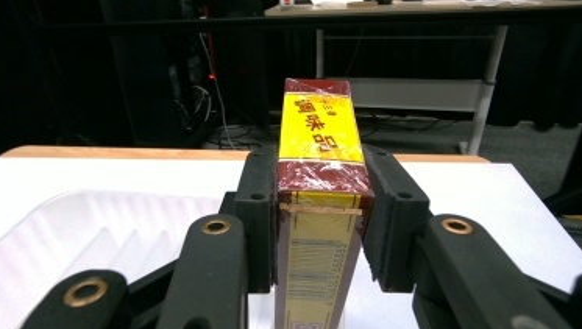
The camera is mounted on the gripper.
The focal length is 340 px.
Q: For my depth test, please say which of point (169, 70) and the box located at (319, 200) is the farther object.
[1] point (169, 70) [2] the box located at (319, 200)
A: 1
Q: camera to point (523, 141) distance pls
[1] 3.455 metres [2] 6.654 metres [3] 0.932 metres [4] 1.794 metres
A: 4
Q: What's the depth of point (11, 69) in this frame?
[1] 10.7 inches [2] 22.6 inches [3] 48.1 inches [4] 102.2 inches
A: 3
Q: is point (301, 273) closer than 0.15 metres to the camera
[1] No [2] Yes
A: 2
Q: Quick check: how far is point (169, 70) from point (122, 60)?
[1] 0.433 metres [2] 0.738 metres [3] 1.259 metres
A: 1
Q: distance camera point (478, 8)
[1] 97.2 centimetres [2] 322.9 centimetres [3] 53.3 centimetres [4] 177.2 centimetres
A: 1
